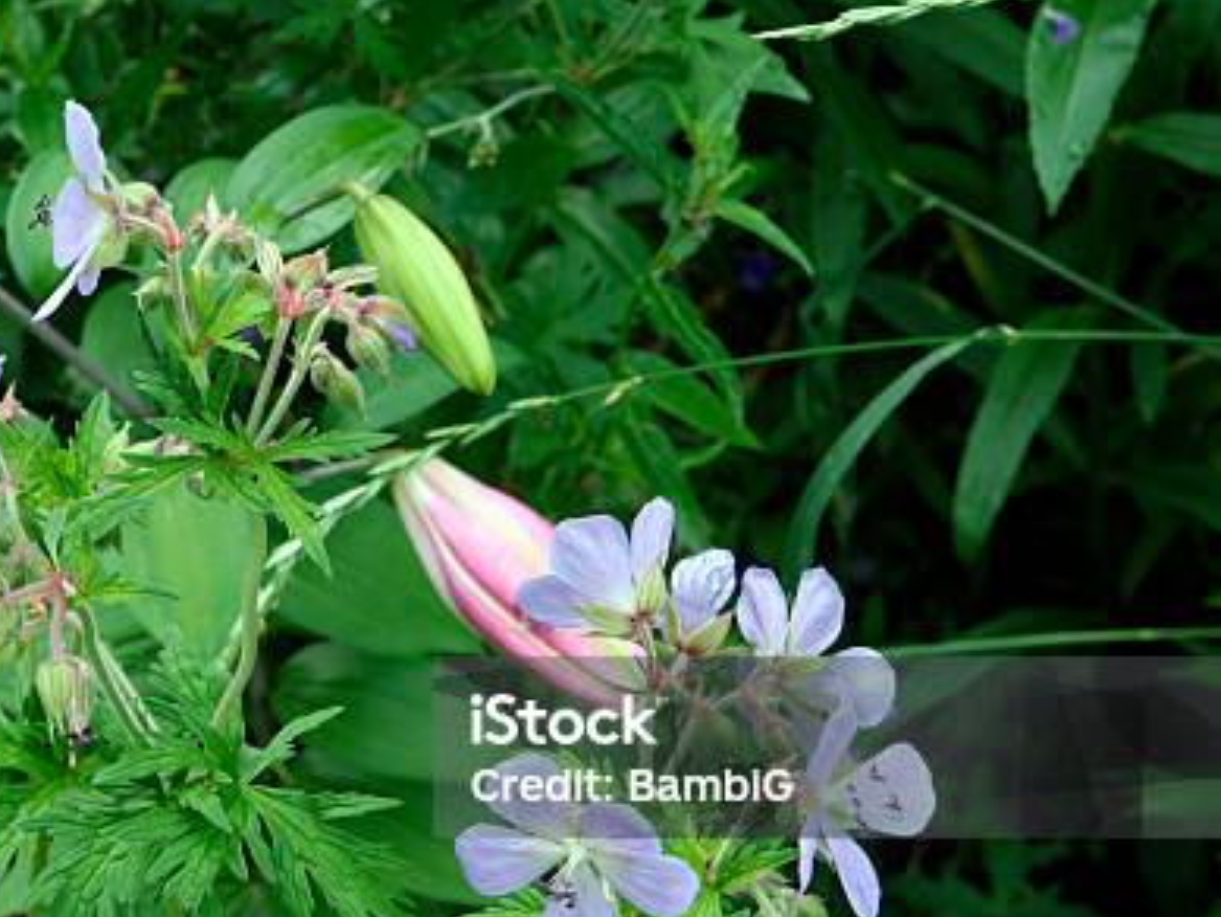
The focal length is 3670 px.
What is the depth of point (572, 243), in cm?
100.0
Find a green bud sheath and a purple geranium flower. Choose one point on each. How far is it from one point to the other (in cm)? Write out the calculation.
Green bud sheath: pixel (425, 287), depth ~ 74.9 cm
Purple geranium flower: pixel (572, 865), depth ~ 64.6 cm
Difference in the image plane ~ 11.1 cm
Depth difference = 74.9 - 64.6 = 10.3 cm
Straight-line distance = sqrt(difference in the image plane**2 + depth difference**2) = sqrt(11.1**2 + 10.3**2) = 15.1 cm
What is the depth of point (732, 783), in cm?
66.4
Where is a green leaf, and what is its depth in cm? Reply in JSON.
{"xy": [849, 453], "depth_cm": 89.3}
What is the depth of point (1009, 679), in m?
1.047
